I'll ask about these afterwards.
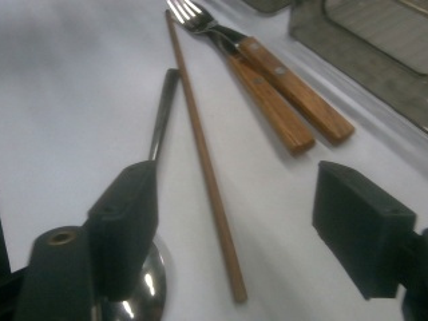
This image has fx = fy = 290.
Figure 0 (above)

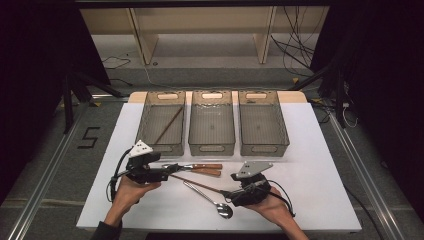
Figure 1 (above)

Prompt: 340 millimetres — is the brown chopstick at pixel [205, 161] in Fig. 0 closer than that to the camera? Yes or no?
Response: yes

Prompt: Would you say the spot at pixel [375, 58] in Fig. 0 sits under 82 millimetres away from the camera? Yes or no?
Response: no

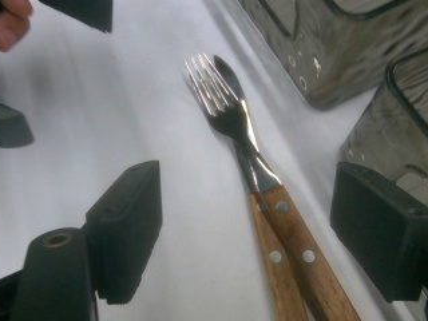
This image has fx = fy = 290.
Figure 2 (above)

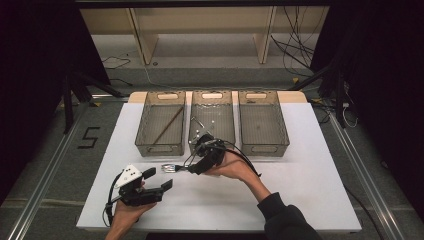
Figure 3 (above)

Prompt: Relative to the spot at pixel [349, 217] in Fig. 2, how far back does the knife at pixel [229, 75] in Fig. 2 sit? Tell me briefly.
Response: 112 millimetres.

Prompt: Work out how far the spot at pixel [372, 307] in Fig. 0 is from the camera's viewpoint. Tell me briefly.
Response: Depth: 133 millimetres.

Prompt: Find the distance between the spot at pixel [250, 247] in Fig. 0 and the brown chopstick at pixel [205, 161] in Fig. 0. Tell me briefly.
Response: I'd say 58 millimetres.

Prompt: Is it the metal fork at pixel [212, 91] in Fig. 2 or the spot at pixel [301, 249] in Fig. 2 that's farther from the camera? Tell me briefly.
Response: The metal fork at pixel [212, 91] in Fig. 2 is farther.

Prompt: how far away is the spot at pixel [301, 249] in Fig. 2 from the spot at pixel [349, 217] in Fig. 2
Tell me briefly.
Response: Estimated: 58 millimetres.

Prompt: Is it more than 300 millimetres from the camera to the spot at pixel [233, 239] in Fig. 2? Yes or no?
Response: no

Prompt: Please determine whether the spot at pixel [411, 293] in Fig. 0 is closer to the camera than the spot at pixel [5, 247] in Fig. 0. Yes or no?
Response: yes

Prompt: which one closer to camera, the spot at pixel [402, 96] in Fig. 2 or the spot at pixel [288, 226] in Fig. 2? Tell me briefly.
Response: The spot at pixel [402, 96] in Fig. 2 is closer to the camera.

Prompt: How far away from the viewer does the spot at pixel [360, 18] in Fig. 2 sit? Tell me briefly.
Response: 113 millimetres.

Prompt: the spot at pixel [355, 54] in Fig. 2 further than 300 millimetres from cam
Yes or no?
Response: no

